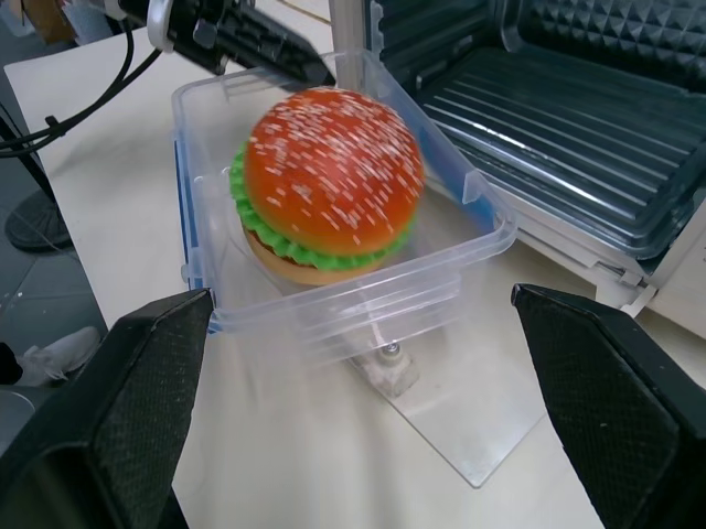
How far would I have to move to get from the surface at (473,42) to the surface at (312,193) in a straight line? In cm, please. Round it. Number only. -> 28
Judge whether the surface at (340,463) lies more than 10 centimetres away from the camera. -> Yes.
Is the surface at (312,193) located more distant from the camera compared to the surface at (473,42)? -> No.
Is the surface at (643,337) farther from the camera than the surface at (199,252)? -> No.
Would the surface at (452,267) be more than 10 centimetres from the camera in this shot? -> Yes.
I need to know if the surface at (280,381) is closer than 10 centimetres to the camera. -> No.
